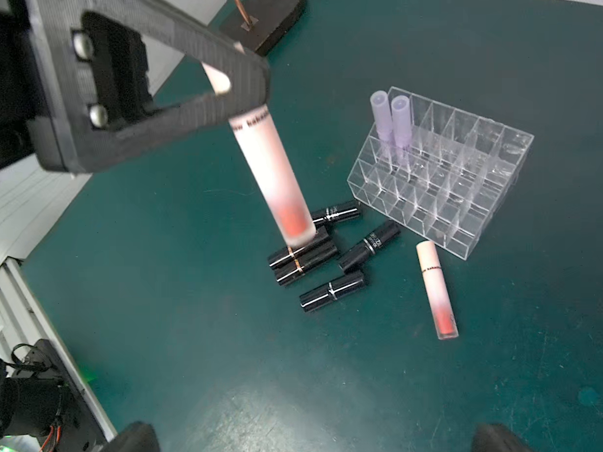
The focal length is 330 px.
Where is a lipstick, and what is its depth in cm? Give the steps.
Location: (364, 249)
Edge pixels: (341, 268), (396, 223)
Size in the image = sqrt((396 - 341)^2 + (268 - 223)^2) = 71 px
Physical size: about 7.8 cm
Depth = focal length * physical size / size in the image = 330 * 7.8 / 71 = 36.3 cm
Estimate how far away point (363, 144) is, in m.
0.437
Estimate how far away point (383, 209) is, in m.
0.393
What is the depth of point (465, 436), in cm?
29.1
